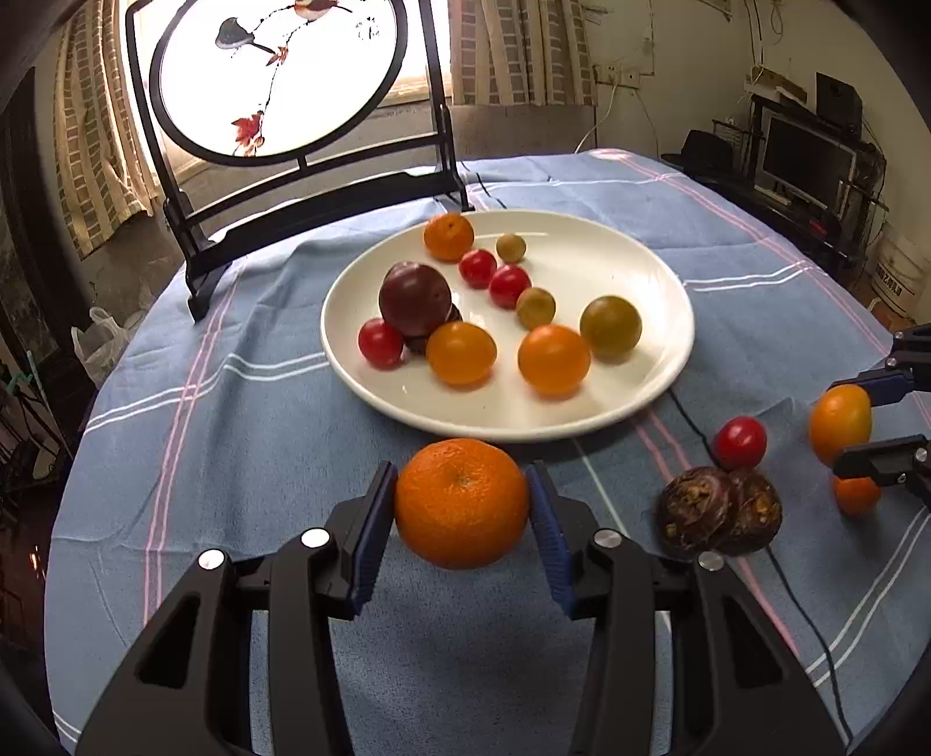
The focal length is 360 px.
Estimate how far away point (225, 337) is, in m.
0.28
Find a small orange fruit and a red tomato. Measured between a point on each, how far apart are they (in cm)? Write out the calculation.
Small orange fruit: at (460, 494), depth ≈ 10.0 cm
Red tomato: at (512, 279), depth ≈ 23.9 cm
Difference in the image plane ≈ 11.0 cm
Depth difference = 23.9 - 10.0 = 13.9 cm
Straight-line distance = √(difference in the image plane² + depth difference²) = √(11.0² + 13.9²) = 17.7 cm
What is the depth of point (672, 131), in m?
0.94
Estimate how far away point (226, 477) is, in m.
0.17
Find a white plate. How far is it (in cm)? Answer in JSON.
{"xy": [576, 258], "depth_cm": 29.1}
